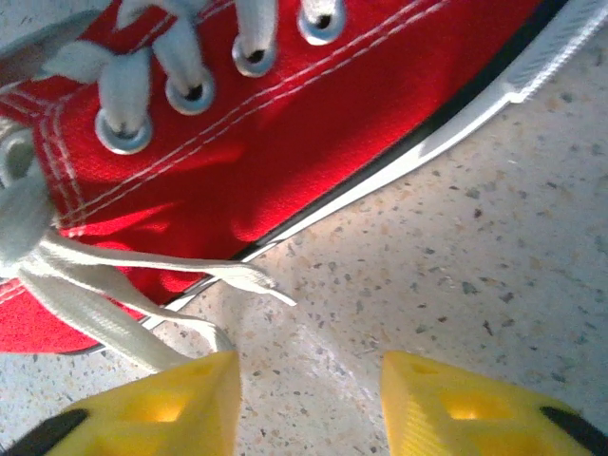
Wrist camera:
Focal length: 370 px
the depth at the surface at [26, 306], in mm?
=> The range from the camera to the surface at [26, 306] is 99 mm.
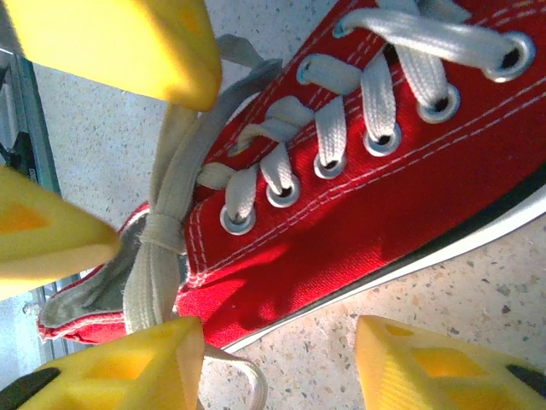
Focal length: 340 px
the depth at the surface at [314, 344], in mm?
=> The range from the camera to the surface at [314, 344] is 139 mm.
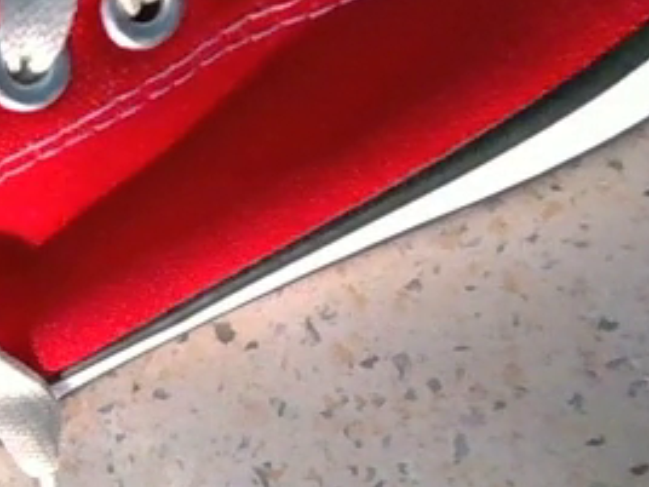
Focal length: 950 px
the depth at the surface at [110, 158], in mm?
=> The range from the camera to the surface at [110, 158] is 112 mm.
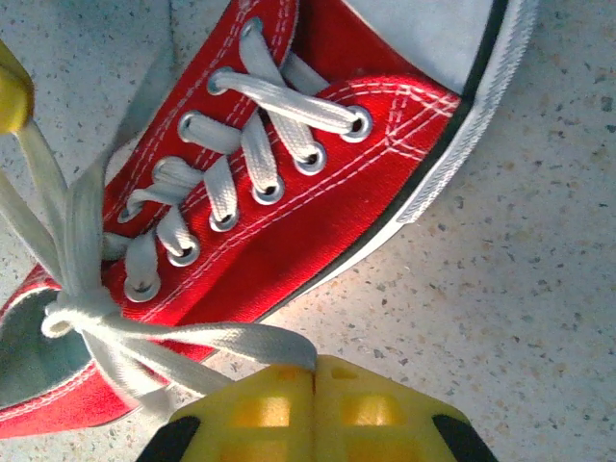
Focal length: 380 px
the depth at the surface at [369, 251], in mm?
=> The range from the camera to the surface at [369, 251] is 124 mm.
